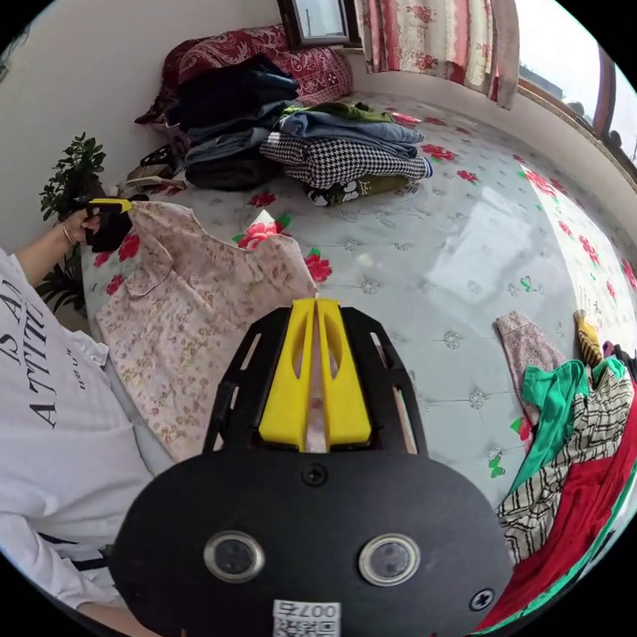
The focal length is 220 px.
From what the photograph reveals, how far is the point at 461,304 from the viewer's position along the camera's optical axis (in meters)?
0.41

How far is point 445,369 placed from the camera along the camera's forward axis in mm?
359

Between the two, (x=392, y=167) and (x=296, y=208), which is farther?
(x=296, y=208)

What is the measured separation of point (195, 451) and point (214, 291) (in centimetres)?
34.1

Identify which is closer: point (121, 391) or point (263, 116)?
point (121, 391)

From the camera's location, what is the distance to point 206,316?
43.7 cm

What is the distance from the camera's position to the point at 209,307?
44.1cm

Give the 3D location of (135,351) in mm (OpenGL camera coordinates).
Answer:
(-451, -88, -422)

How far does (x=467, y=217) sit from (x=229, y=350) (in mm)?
698

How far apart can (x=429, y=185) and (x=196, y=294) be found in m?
0.75

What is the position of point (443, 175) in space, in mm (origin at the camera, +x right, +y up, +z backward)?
(439, 479, -586)

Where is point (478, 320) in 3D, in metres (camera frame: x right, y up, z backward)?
(0.332, -0.009, -0.387)

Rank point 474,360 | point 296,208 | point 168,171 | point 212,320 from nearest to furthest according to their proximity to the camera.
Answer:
1. point 474,360
2. point 212,320
3. point 296,208
4. point 168,171

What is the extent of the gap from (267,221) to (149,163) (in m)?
0.99

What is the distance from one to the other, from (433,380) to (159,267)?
721 millimetres

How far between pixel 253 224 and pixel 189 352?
376 mm

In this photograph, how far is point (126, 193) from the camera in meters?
0.74

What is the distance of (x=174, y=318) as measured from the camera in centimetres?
44.9

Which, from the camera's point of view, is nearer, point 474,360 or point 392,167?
point 474,360

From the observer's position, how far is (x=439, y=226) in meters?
0.49

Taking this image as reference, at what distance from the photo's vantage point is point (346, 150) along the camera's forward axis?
0.39 metres

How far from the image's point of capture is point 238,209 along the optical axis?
59.6 centimetres

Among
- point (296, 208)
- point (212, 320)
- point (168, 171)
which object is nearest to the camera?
point (212, 320)
